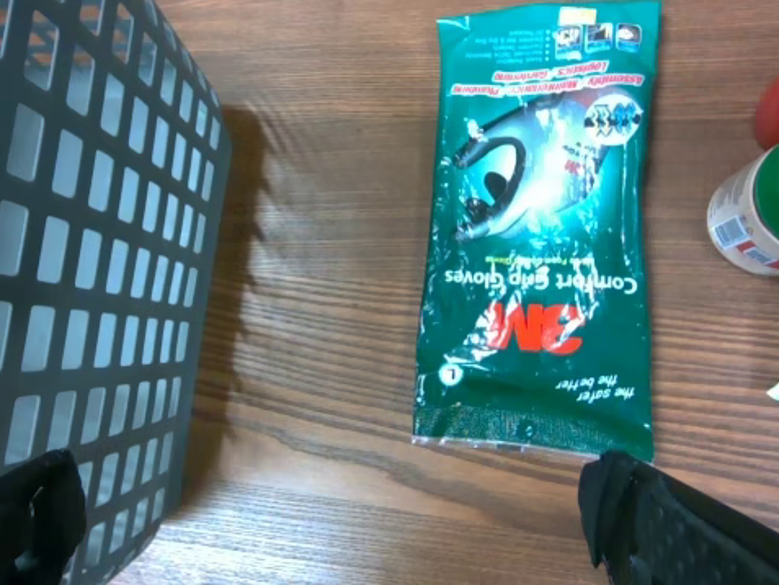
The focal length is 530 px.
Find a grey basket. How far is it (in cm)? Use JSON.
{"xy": [28, 167], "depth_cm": 19.7}
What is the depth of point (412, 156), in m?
0.381
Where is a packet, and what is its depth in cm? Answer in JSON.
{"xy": [536, 321], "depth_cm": 33.0}
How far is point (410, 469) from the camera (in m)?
0.356
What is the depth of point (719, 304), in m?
0.321
